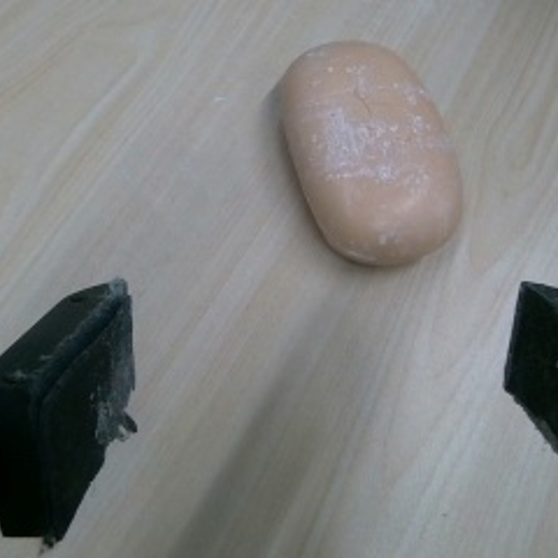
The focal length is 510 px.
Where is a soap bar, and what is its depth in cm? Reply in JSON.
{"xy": [370, 147], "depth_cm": 17.2}
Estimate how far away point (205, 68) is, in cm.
21.2
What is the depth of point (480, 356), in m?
0.175
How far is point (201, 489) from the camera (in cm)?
15.3
